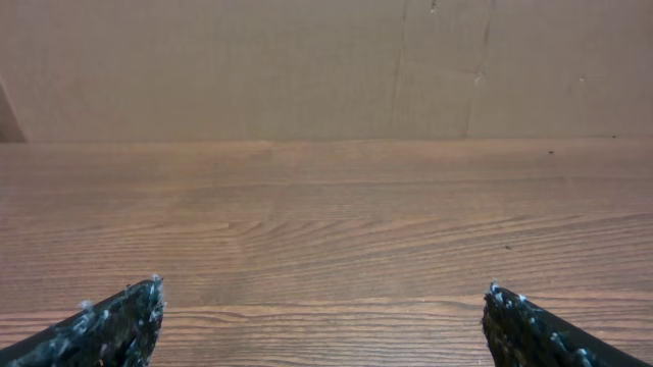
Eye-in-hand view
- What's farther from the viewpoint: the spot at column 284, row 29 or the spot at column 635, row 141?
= spot at column 635, row 141
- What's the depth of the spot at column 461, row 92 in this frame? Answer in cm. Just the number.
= 59.9
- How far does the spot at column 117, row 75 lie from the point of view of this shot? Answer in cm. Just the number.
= 55.4
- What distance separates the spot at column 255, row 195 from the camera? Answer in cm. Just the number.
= 45.4
